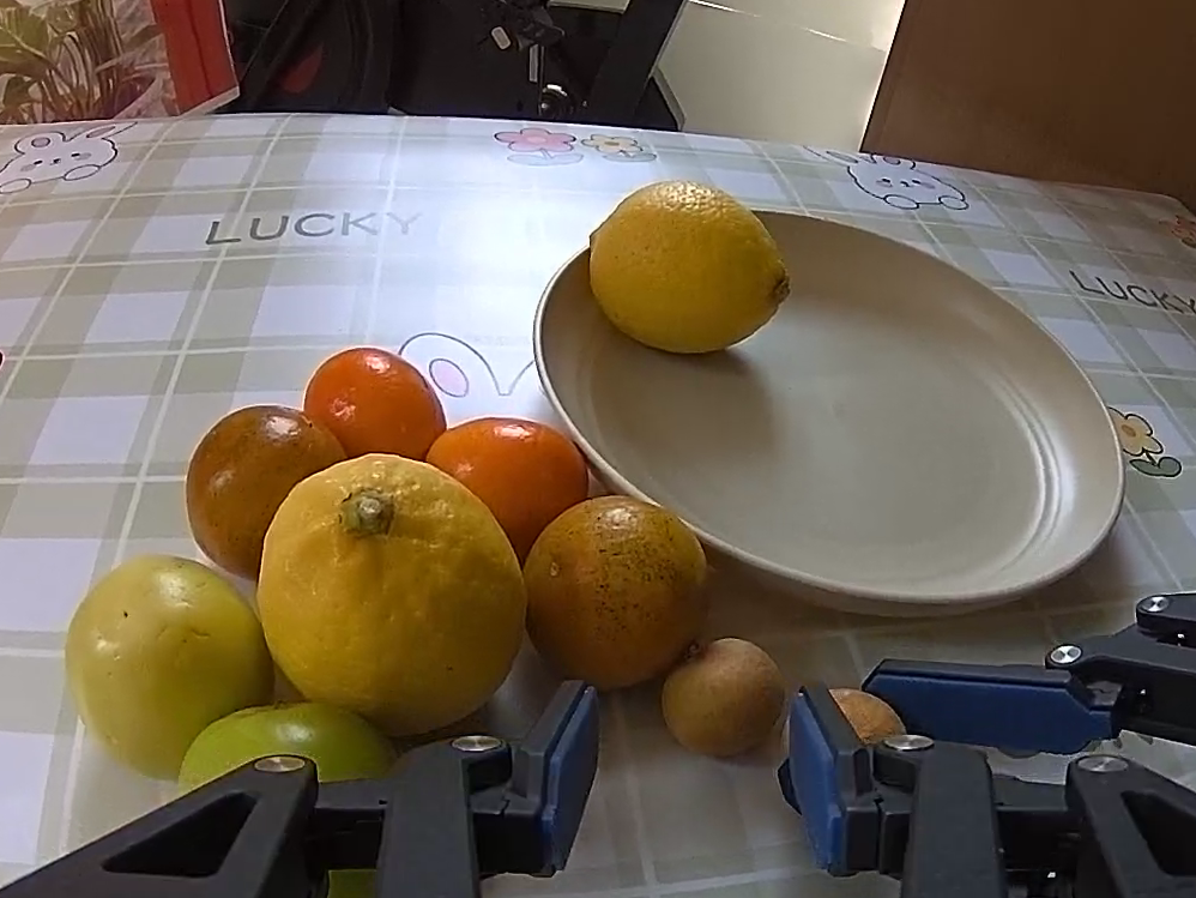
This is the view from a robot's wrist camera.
Prompt: If I want a cropped picture showing the yellow-green fruit at (682, 269) without the green fruit at (163, 643), should I cut from the right or left side?
Response: left

Prompt: If this shot were displayed unmirrored, unlike a selfie preview, is the yellow-green fruit at (682, 269) on the right or left of the green fruit at (163, 643)?
Response: right

Prompt: Moving at the same steady speed straight from the camera, which could the gripper reach last, the green fruit at (163, 643) or the yellow-green fruit at (682, 269)?
Response: the yellow-green fruit

Prompt: If the robot collected items in top-down order as shown in the photo, which of the yellow-green fruit at (682, 269) or the green fruit at (163, 643) would be collected earlier?
Response: the yellow-green fruit

